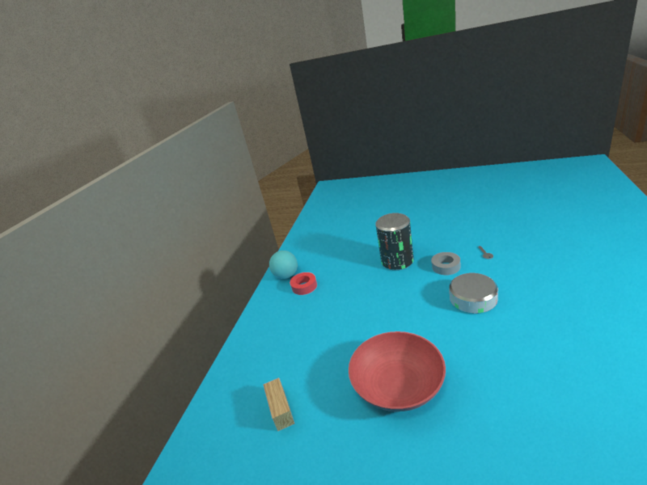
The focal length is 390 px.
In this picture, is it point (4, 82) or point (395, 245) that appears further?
point (4, 82)

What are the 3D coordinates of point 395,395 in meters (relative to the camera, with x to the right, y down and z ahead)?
(0.109, 0.234, 0.592)

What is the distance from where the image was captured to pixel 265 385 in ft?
2.040

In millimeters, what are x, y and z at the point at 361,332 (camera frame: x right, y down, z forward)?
(70, 169, 724)

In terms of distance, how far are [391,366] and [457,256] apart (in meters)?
0.314

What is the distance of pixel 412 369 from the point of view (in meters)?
0.627

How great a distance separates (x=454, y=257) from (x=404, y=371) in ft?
1.016

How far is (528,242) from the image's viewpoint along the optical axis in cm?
85.7

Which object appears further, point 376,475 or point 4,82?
point 4,82

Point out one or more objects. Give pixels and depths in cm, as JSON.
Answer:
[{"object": "ball", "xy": [283, 264], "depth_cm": 88.2}, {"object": "can", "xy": [395, 241], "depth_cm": 82.0}, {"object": "block", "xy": [278, 404], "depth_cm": 58.7}]

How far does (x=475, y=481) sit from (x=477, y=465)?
21 millimetres

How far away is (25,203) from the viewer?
223.8 cm

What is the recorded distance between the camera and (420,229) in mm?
988

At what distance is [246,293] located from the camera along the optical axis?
1367 millimetres

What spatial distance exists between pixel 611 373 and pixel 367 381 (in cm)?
35.1

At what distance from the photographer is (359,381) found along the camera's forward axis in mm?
609

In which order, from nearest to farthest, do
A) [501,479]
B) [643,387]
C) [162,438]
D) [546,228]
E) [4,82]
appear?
1. [501,479]
2. [643,387]
3. [546,228]
4. [162,438]
5. [4,82]

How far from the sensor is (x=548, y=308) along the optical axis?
2.244ft
